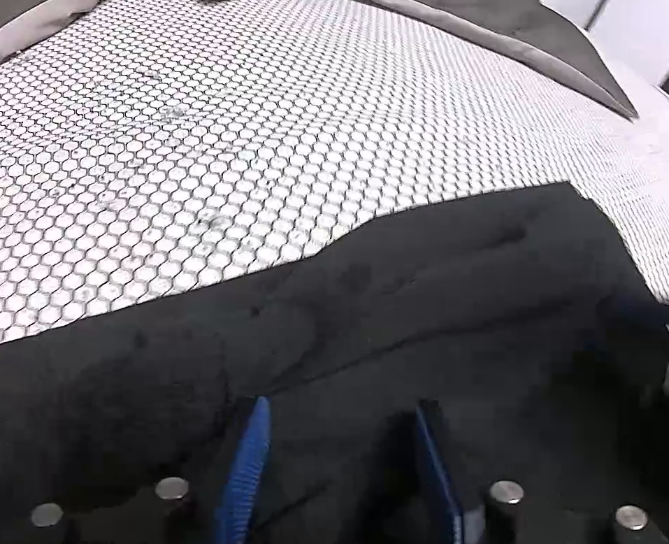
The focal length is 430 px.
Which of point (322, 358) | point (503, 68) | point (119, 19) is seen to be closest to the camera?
point (322, 358)

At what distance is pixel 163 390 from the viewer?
13.0cm

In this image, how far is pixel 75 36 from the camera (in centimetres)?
26.9

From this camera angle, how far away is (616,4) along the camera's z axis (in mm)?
1455

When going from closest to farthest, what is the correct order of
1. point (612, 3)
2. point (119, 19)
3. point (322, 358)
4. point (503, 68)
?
point (322, 358) → point (119, 19) → point (503, 68) → point (612, 3)

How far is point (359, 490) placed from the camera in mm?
127

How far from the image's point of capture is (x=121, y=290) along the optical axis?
0.154 metres

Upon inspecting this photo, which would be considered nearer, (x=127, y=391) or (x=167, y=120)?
(x=127, y=391)

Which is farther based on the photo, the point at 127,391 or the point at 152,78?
the point at 152,78

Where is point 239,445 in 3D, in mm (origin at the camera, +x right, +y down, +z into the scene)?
(-24, 42, 99)

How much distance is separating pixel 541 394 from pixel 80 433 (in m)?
0.183

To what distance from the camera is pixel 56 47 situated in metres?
0.254

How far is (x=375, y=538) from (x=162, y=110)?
241 millimetres

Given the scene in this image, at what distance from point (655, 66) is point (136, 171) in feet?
7.379

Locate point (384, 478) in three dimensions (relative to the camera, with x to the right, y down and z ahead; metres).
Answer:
(0.016, 0.068, 0.130)

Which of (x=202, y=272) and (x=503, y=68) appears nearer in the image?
(x=202, y=272)

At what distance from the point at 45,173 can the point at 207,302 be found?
0.119m

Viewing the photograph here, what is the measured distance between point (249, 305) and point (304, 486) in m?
0.069

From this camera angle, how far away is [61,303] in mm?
142

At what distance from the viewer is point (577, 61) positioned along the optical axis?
0.515 metres

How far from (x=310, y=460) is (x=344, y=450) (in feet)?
0.040

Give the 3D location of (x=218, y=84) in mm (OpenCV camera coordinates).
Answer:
(-77, -126, 261)

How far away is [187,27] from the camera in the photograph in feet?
1.017
